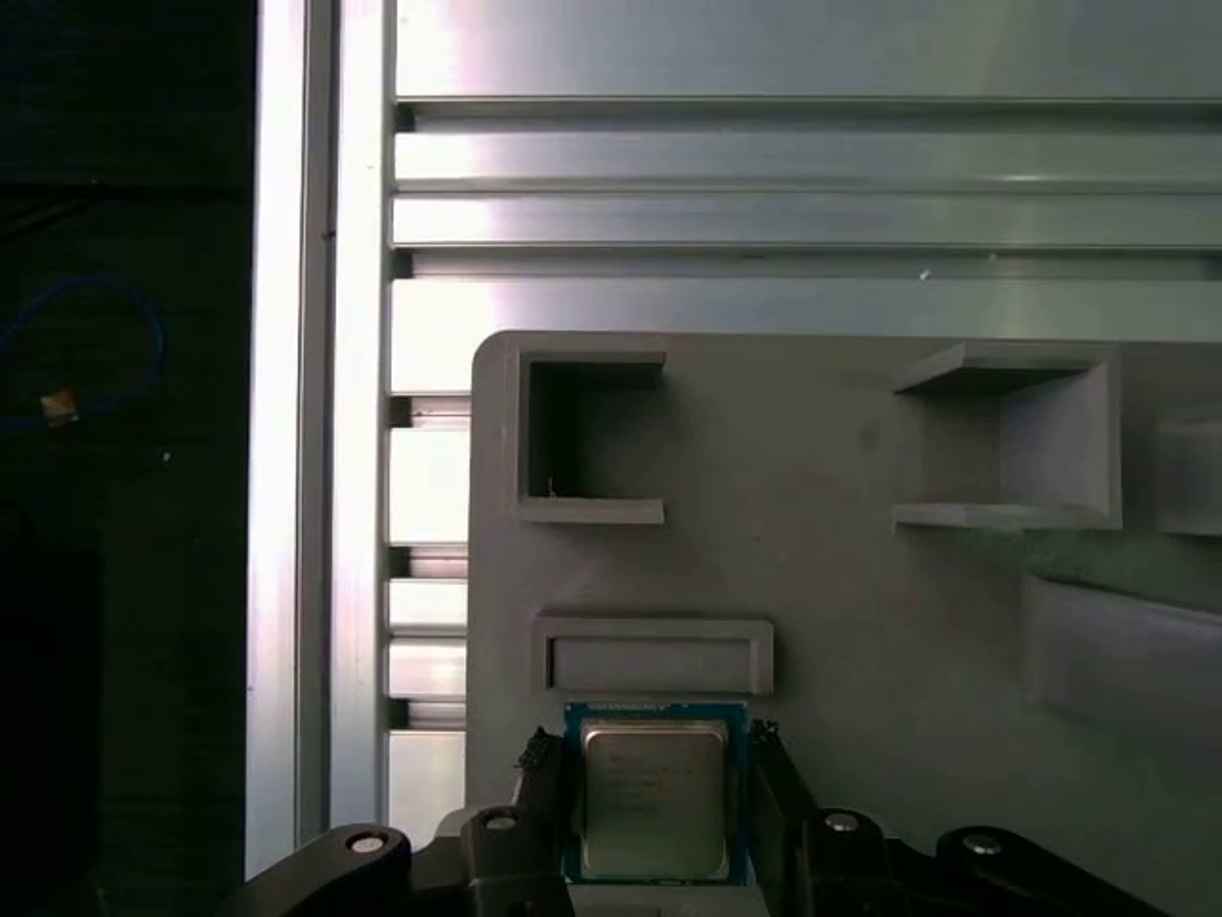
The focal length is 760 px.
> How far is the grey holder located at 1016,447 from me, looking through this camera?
18.4 cm, roughly.
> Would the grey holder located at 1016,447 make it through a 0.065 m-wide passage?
yes
